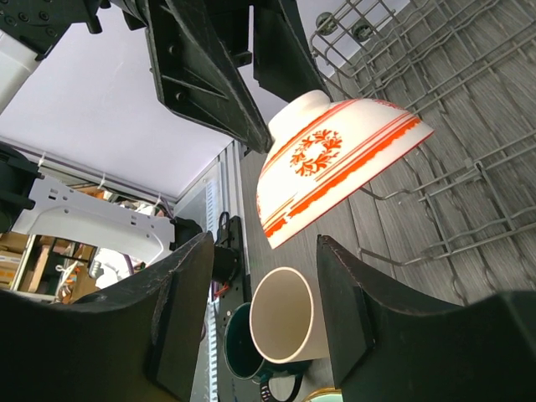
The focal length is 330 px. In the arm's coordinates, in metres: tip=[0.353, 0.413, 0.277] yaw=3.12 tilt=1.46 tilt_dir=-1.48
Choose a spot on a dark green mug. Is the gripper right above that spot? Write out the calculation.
Dark green mug: pixel (246, 363)
Going straight down, the gripper lands at: (465, 319)
Offset right in the picture ≈ -0.252 m
Offset up in the picture ≈ -0.026 m
Picture right, in the arm's axes = (cos(yaw), sin(yaw)) = (cos(3.12), sin(3.12)) = (-1.000, 0.022)
Picture up, in the arm's axes = (-sin(yaw), cos(yaw)) = (-0.022, -1.000)
Move = offset right × picture right + offset up × picture up = -0.252 × (-1.000, 0.022) + (-0.026) × (-0.022, -1.000) = (0.253, 0.020) m
New position = tip + move = (0.353, 0.413) + (0.253, 0.020) = (0.606, 0.433) m
Length of the move = √(0.253² + 0.020²) = 0.254 m
Lined up (within 0.02 m)? 0.254 ≥ 0.02, so no
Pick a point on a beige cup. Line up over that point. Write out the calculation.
Beige cup: pixel (287, 327)
Going straight down, the gripper lands at: (465, 319)
Offset right in the picture ≈ -0.155 m
Offset up in the picture ≈ 0.004 m
Picture right, in the arm's axes = (cos(yaw), sin(yaw)) = (cos(3.12), sin(3.12)) = (-1.000, 0.022)
Picture up, in the arm's axes = (-sin(yaw), cos(yaw)) = (-0.022, -1.000)
Move = offset right × picture right + offset up × picture up = -0.155 × (-1.000, 0.022) + 0.004 × (-0.022, -1.000) = (0.155, -0.007) m
New position = tip + move = (0.353, 0.413) + (0.155, -0.007) = (0.508, 0.406) m
Length of the move = √(0.155² + (-0.007)²) = 0.155 m
Lined up already (within 0.02 m)? 0.155 ≥ 0.02, so no
